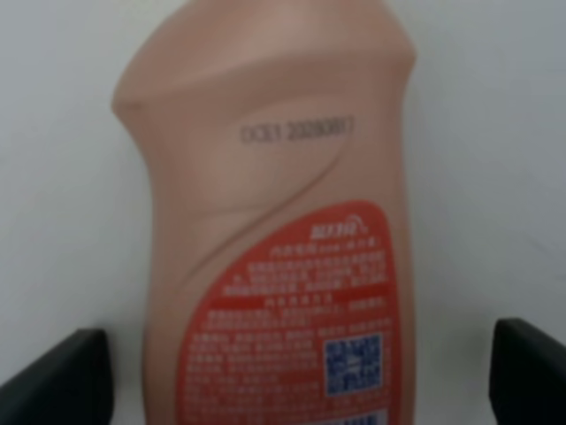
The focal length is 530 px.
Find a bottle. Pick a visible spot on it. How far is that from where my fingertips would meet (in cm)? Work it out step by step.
Where the fingertips would meet: pixel (301, 353), depth ≈ 12.0 cm
Bottle: pixel (260, 108), depth ≈ 9.0 cm
Forward = object depth - fingertip depth = 9.0 - 12.0 = -3.0 cm
Right of the fingertips ≈ -0.8 cm
Down from the fingertips ≈ -4.9 cm
Total distance = sqrt(forward^2 + right^2 + down^2) = sqrt((-3.0)^2 + (-0.8)^2 + (-4.9)^2) = 5.8 cm
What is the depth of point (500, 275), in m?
0.130
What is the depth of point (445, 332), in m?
0.134
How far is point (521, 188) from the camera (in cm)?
12.3
